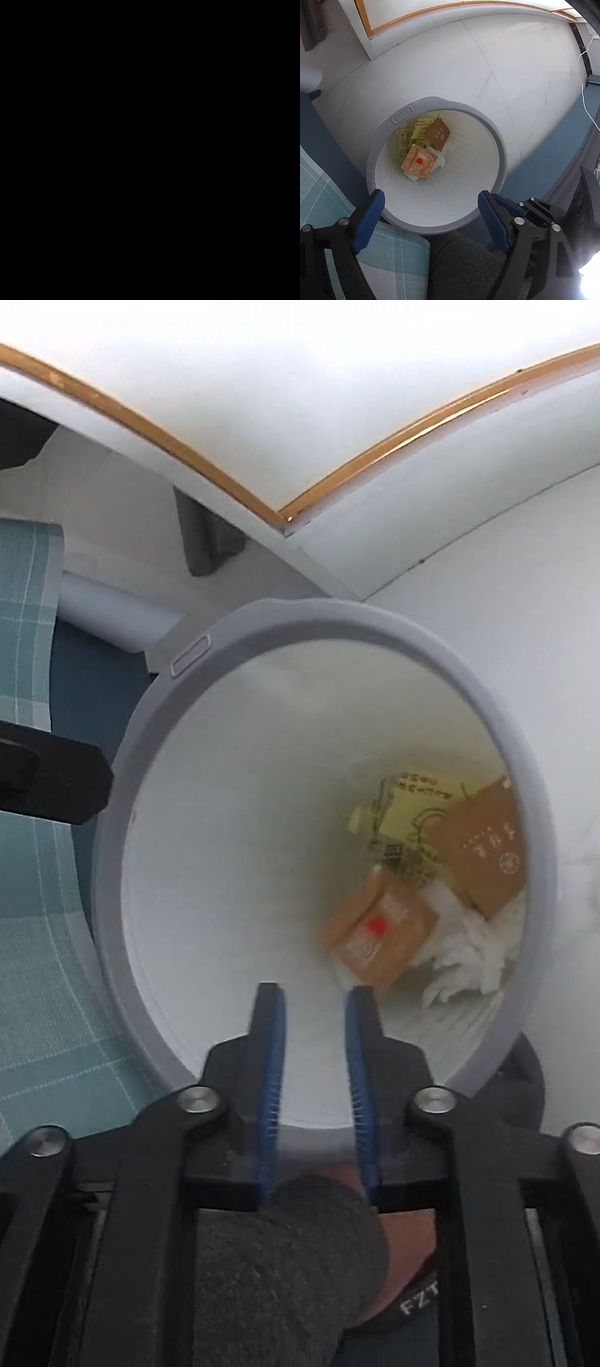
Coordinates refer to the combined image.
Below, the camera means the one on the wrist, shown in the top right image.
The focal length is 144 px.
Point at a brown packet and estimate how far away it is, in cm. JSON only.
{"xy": [438, 136], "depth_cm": 33.5}
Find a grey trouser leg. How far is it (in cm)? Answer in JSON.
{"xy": [465, 265], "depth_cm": 17.3}
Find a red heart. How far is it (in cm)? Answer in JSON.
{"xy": [419, 161], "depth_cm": 31.8}
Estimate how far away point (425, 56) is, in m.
0.314
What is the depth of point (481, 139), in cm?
23.0
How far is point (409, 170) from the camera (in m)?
0.319
